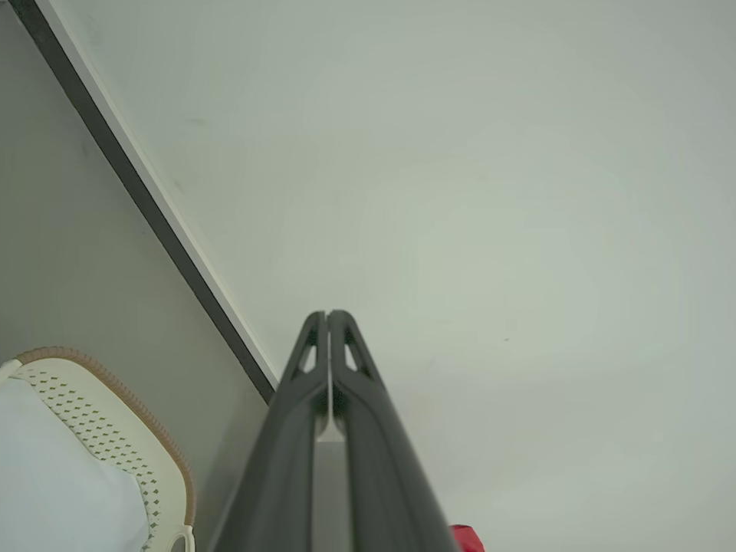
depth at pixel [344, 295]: 77 cm
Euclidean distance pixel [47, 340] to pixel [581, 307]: 91 cm
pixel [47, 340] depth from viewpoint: 45 cm
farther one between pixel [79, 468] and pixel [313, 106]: Pixel [313, 106]
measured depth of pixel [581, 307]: 78 cm
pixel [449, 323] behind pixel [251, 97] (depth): 21 cm
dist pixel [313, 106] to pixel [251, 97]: 10 cm
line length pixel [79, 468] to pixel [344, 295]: 52 cm
